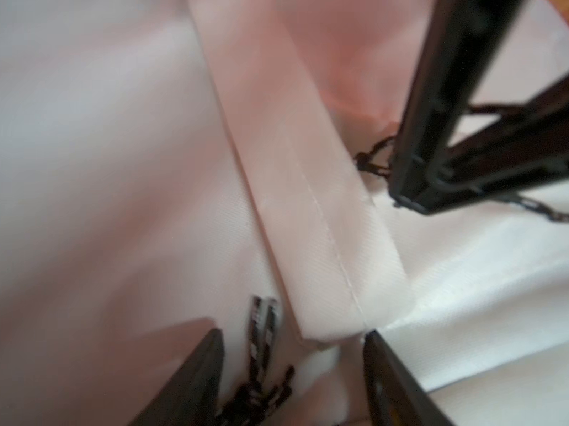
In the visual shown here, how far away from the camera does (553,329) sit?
0.298 ft

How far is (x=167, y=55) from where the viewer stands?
5.10 inches

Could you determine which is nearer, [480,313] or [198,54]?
[480,313]

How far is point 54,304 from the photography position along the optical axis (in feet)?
0.322

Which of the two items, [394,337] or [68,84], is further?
[68,84]

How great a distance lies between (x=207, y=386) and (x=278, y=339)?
0.029 metres

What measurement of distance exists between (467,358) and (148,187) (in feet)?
0.478

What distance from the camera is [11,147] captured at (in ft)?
0.372

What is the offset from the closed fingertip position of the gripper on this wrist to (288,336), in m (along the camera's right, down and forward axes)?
(0.000, -0.001, 0.003)

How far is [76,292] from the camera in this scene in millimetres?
99

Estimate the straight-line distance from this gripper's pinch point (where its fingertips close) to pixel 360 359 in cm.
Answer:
3.0

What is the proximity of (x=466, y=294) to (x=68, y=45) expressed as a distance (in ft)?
0.735

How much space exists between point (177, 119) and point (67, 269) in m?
0.077

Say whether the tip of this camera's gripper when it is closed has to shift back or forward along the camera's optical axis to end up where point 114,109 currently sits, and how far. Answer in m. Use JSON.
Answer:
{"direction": "forward", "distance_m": 0.025}

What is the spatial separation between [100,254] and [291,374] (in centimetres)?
9.1

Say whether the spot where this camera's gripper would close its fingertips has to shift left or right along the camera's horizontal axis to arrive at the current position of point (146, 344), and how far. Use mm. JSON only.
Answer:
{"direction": "left", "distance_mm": 56}

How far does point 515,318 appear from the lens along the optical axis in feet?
0.301

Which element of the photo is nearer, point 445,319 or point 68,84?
point 445,319

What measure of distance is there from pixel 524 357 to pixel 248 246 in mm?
114

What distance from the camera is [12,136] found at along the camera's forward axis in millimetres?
115

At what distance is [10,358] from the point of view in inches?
3.67

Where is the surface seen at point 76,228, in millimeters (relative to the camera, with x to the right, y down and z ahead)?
(-89, 6, 106)

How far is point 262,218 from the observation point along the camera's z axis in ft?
0.337

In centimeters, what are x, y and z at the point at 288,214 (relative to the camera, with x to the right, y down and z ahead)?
(0.2, 0.1, 9.7)

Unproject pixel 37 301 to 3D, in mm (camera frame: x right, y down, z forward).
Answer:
(-97, 33, 98)
